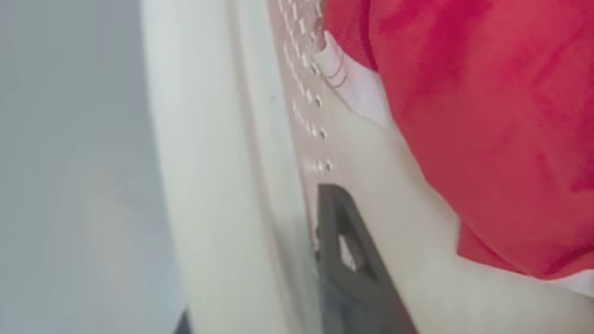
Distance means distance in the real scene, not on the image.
Q: Judging from the image, how far is the point at (x=476, y=256) from the point at (x=110, y=41)? Answer in a sentence.
A: From the point at (x=476, y=256) to the point at (x=110, y=41) it is 28cm.
Q: Which one's further back, the point at (x=487, y=156) or the point at (x=71, y=37)? Answer in a sentence.
A: Comparing how far the point at (x=487, y=156) and the point at (x=71, y=37) are from the camera, the farther is the point at (x=71, y=37).
Q: What depth would a depth sensor at the camera report for the point at (x=443, y=30)? Answer in a sentence.
A: The distance from the camera to the point at (x=443, y=30) is 19cm.
Q: Now determine: the point at (x=110, y=41) or the point at (x=512, y=148), which is farther from the camera? Answer in a sentence.
A: Between the point at (x=110, y=41) and the point at (x=512, y=148), the greater distance from the camera belongs to the point at (x=110, y=41).
Q: depth of the point at (x=473, y=100)
Use a full sentence.
A: The camera's distance to the point at (x=473, y=100) comes out to 19cm.
